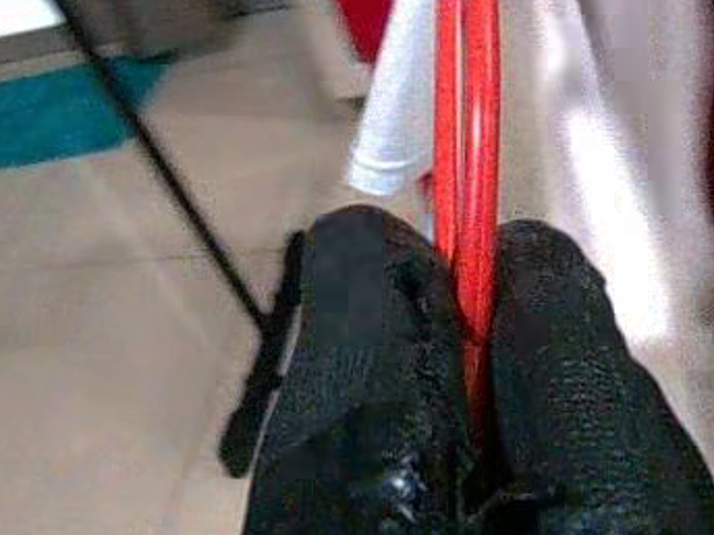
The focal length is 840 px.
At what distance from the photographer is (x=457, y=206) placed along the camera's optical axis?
0.086 metres

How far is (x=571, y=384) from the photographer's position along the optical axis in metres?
0.068

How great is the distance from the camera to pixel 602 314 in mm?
75

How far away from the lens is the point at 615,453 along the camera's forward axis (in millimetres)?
63

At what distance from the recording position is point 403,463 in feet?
0.196

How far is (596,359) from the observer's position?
0.070 metres

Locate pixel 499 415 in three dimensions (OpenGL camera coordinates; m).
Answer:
(0.011, -0.012, -0.069)

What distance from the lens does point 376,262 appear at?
7.7cm

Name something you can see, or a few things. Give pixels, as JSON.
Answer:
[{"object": "red hanger", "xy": [461, 77]}]

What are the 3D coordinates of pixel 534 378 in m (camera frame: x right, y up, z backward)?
(0.014, -0.009, -0.069)

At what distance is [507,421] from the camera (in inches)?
2.66
